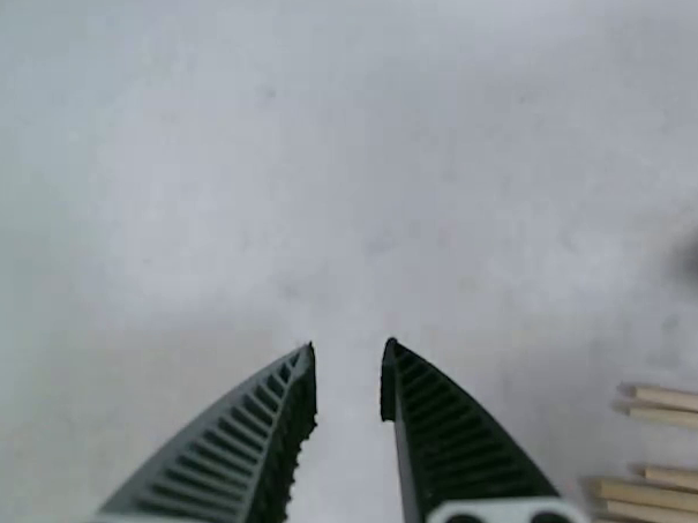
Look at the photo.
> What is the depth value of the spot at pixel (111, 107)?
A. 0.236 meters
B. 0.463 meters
A. 0.236 meters
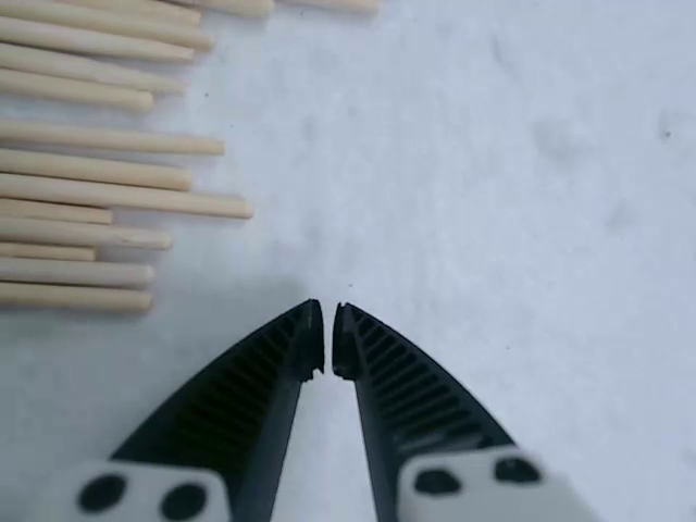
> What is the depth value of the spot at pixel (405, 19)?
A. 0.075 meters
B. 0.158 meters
B. 0.158 meters
